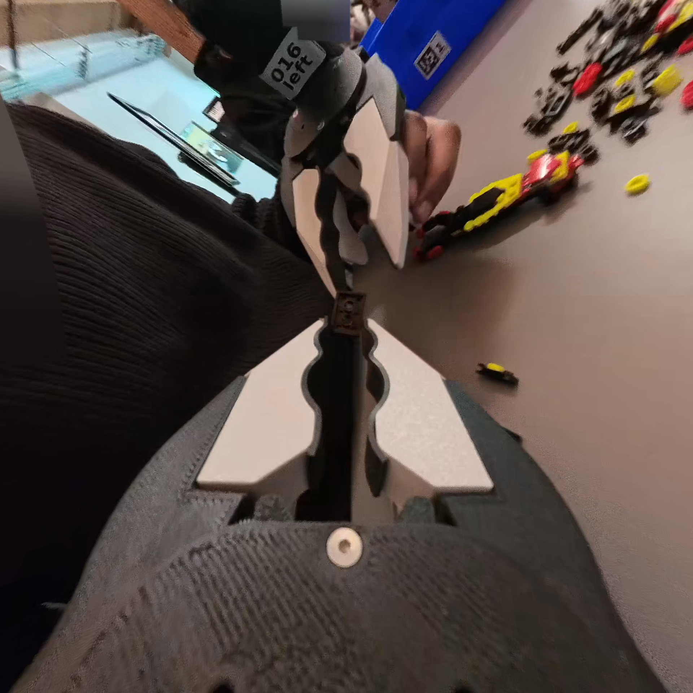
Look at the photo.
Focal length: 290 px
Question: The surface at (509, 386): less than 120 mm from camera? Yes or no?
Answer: no

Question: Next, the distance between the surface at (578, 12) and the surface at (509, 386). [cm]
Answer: roughly 32.0 cm

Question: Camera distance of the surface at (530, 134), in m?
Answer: roughly 0.222 m

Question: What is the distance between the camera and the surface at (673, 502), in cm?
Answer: roughly 9.4 cm

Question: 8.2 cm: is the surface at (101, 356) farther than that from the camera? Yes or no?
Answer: yes

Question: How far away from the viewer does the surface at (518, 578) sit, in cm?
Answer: roughly 4.6 cm

